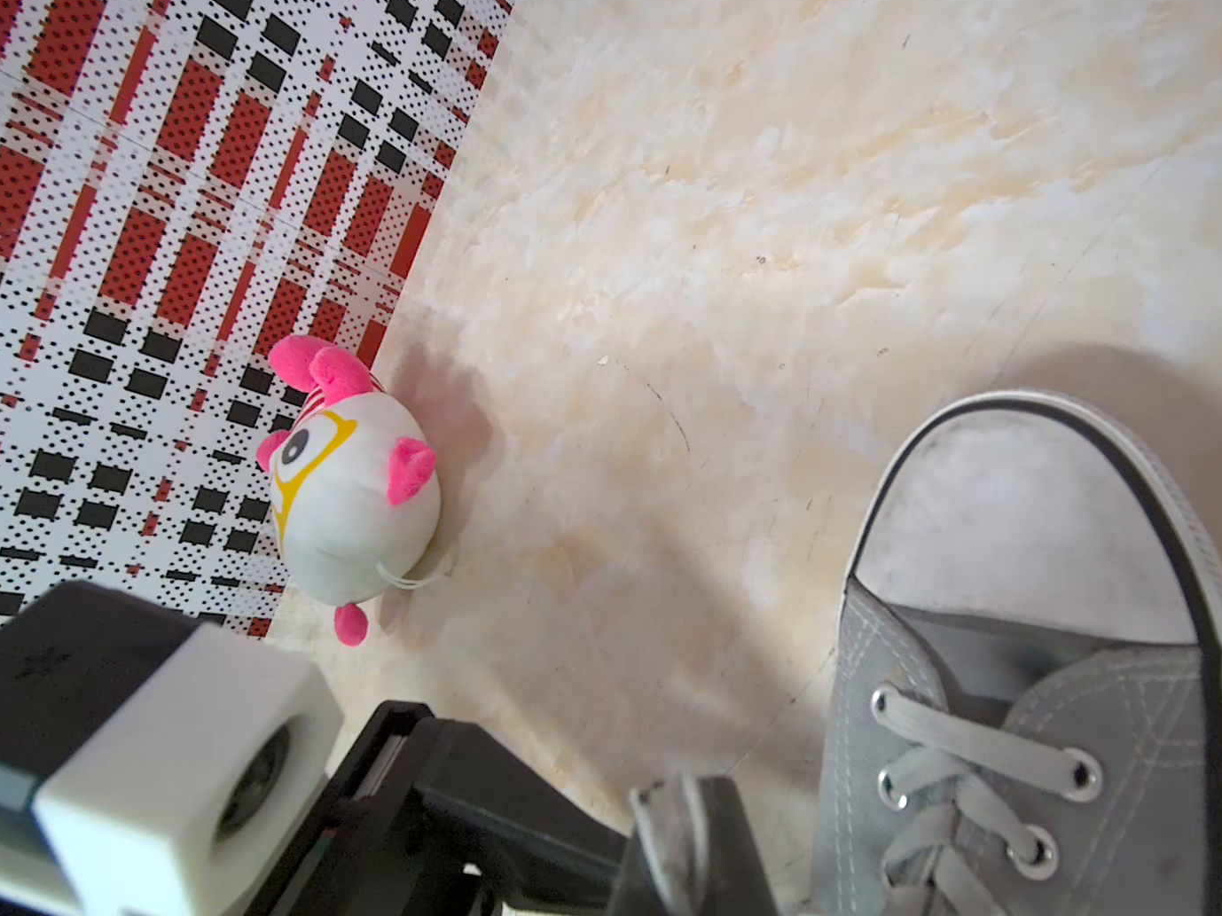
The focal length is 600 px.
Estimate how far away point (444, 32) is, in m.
0.562
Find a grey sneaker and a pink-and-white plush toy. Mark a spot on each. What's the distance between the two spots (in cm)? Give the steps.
Grey sneaker: at (1047, 835), depth: about 11.7 cm
Pink-and-white plush toy: at (356, 495), depth: about 33.4 cm
Offset in the image plane: about 26.2 cm
Depth offset = 33.4 - 11.7 = 21.7 cm
Straight-line distance = sqrt(offset in the image plane^2 + depth offset^2) = sqrt(26.2^2 + 21.7^2) = 34.0 cm
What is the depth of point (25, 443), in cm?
46.0
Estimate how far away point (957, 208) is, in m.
0.204
